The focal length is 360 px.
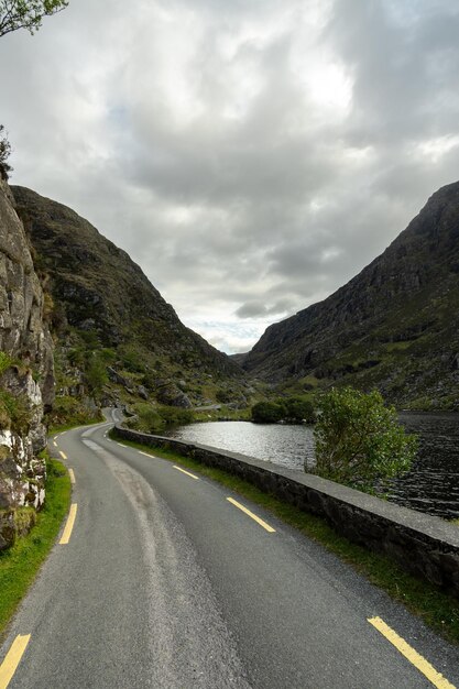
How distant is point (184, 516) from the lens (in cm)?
1214

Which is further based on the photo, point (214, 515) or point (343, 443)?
point (343, 443)

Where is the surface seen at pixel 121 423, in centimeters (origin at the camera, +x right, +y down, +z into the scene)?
(-1740, 1270, 5866)

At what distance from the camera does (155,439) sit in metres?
33.0

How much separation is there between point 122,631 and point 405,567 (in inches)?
215

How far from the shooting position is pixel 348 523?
9203 millimetres

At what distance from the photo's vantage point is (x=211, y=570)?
803 cm

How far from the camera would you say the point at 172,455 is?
90.8ft

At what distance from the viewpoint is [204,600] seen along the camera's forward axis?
6.78 meters

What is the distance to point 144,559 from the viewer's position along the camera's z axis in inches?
344

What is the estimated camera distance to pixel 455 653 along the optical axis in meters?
5.08

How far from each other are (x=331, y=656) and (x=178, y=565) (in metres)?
4.24

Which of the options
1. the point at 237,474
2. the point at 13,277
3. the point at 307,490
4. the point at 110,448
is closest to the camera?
the point at 307,490

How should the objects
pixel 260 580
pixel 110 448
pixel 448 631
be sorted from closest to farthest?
pixel 448 631 < pixel 260 580 < pixel 110 448

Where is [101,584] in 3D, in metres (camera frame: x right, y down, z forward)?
(-2.65, 5.00, 7.55)

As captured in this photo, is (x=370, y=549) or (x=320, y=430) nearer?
(x=370, y=549)

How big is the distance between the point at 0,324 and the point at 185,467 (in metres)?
13.1

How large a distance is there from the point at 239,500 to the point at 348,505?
580cm

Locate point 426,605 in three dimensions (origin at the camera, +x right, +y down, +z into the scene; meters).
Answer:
(3.34, 4.43, 6.16)

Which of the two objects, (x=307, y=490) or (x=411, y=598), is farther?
(x=307, y=490)

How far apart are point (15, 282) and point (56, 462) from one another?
1151 centimetres

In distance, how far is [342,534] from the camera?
9.37 meters

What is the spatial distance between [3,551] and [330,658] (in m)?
8.16
